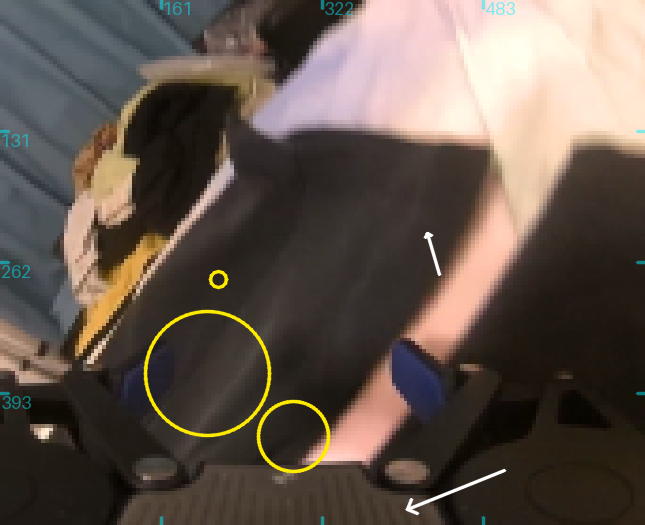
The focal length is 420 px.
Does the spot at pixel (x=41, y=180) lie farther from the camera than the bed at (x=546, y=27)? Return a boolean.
true

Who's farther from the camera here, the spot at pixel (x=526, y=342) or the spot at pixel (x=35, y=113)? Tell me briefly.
The spot at pixel (x=35, y=113), I'd say.

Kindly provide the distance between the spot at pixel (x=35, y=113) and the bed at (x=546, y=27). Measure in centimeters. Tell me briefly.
I get 135.2 centimetres.

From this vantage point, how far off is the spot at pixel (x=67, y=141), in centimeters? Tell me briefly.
112.4 centimetres or so.

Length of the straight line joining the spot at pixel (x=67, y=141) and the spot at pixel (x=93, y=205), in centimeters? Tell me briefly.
Straight line: 34.8 centimetres.

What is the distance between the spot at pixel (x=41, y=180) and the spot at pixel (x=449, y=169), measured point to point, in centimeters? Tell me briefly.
About 133.7 centimetres.

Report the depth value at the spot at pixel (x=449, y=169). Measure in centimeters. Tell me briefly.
Roughly 19.8 centimetres from the viewpoint.

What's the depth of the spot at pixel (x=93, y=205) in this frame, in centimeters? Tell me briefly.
Its depth is about 97.3 centimetres.

